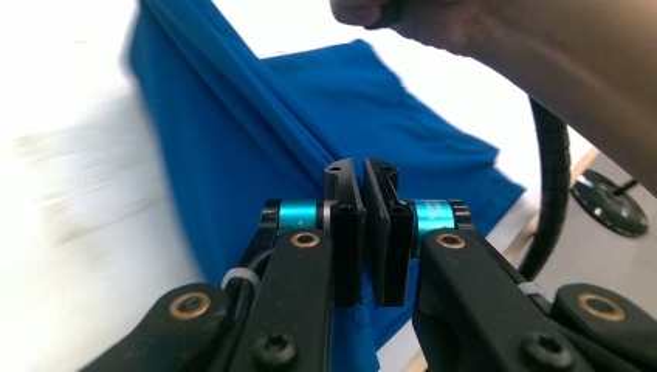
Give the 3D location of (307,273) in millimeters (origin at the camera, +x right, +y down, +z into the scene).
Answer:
(-4, 17, 64)

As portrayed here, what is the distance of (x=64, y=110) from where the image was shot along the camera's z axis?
0.649 ft

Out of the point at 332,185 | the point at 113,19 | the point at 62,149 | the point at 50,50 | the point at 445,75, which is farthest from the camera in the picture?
the point at 445,75

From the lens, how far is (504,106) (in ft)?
1.24

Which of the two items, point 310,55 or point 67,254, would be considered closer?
point 67,254

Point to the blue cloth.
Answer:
(234, 140)

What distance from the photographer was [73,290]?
141 mm

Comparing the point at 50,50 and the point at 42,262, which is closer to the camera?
the point at 42,262

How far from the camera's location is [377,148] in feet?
0.84

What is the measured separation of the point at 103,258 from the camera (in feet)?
0.50

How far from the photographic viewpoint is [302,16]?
369 mm

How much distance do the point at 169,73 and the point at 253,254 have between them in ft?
0.47

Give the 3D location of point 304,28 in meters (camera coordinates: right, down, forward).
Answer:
(-0.025, -0.164, 0.350)

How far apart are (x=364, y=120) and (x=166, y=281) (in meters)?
0.19

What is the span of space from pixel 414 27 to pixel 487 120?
20.5 centimetres

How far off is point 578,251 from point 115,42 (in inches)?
66.10

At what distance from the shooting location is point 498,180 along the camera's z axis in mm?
272

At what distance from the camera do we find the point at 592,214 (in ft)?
5.05
